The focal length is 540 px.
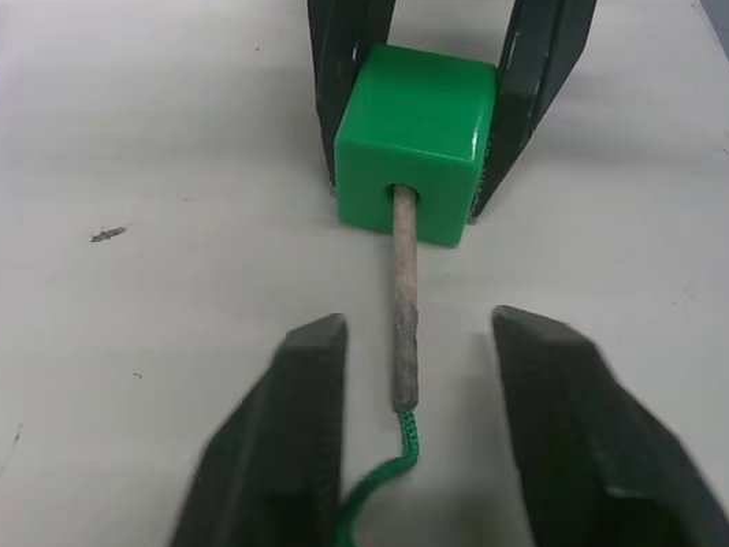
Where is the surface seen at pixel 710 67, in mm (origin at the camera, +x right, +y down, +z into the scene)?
(102, -61, 157)

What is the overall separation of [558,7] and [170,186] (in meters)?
0.09

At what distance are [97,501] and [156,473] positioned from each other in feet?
0.03

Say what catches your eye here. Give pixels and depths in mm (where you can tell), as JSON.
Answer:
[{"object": "lace", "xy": [404, 302]}, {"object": "dark green block", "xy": [417, 142], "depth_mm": 100}]

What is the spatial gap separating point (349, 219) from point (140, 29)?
99 mm

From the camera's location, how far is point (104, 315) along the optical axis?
0.361 ft

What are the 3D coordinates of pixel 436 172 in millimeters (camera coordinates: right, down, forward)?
(14, -19, 101)

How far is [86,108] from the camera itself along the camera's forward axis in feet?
0.47

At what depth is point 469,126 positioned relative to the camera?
10.2 centimetres

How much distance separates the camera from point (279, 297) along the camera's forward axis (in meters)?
0.11

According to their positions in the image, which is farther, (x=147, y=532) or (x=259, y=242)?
(x=259, y=242)

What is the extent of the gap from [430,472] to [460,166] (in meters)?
0.06

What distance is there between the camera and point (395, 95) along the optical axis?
0.348 ft

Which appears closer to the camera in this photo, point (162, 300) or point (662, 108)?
point (162, 300)

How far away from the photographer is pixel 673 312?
111mm

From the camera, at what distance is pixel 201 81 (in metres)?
0.15

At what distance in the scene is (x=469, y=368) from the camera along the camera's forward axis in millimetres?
103

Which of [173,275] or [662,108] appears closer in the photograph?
[173,275]
